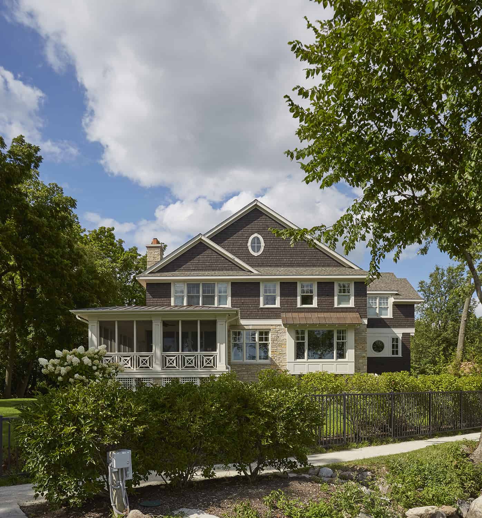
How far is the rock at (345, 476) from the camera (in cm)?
805.5
